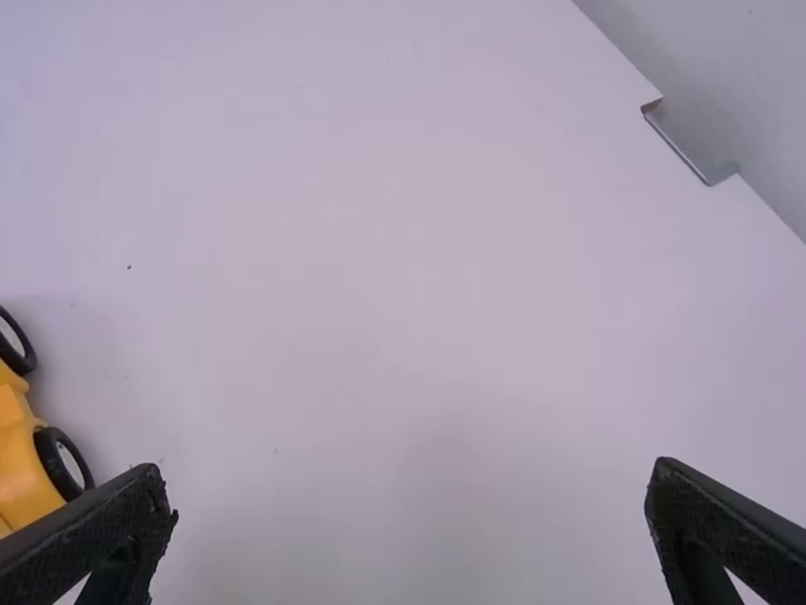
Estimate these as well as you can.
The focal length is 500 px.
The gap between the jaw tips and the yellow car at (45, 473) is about 0.10 m.
